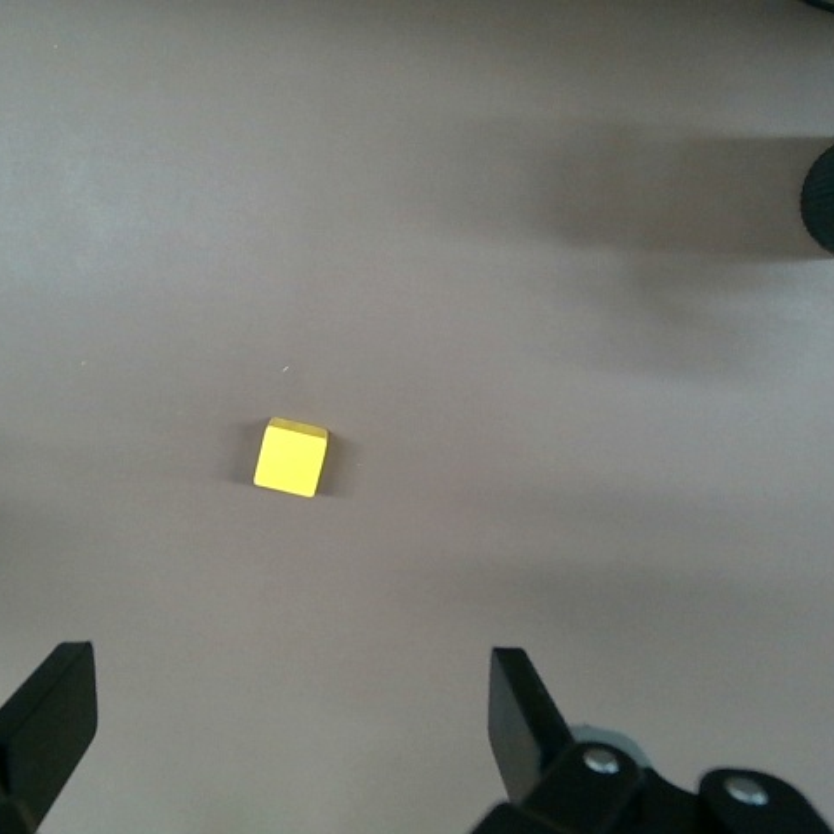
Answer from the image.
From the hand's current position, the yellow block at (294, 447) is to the left.
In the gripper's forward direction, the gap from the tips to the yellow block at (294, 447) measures 372 millimeters.
